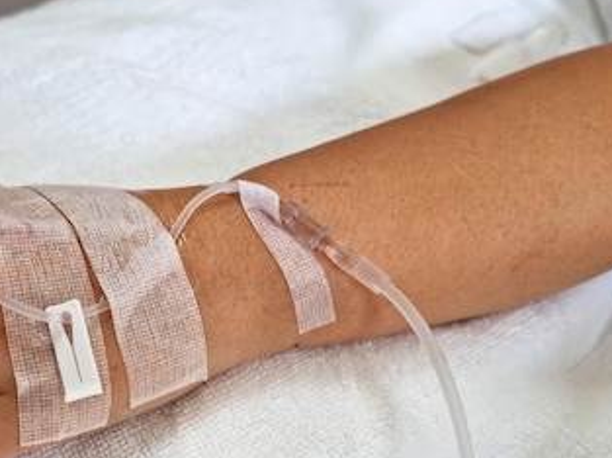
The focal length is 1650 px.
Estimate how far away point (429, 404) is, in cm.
51.4
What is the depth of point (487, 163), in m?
0.528
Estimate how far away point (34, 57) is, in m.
0.631
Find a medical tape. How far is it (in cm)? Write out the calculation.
Pixel: (51, 288)
Edge pixels: (14, 188), (73, 435)
Apparent size = √((73 − 14)² + (435 − 188)²) = 254 px
Actual size ≈ 7.2 cm
Distance from the camera = focal length × actual size ÷ apparent size = 1650 × 7.2 ÷ 254 = 46.8 cm
